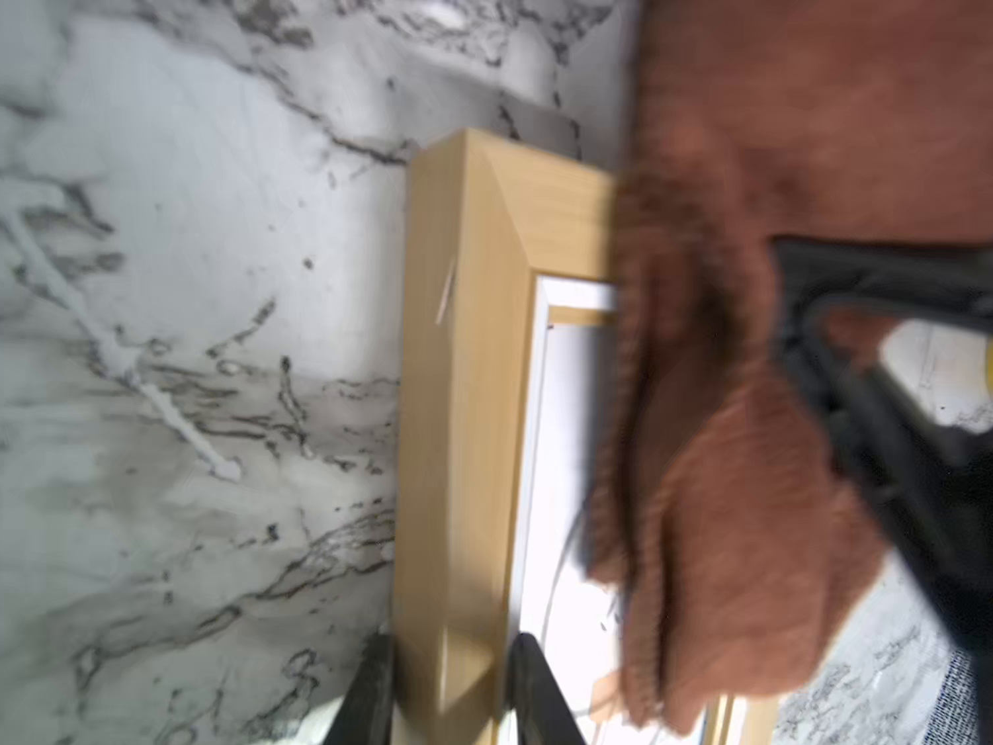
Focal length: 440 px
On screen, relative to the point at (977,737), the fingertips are higher.
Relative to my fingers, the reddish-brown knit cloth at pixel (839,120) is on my right.
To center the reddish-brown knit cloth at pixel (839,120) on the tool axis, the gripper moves 0.072m right and 0.094m up.
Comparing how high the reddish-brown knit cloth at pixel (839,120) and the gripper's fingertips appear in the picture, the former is higher.
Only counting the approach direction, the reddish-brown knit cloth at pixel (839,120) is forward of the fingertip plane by 0.031m.
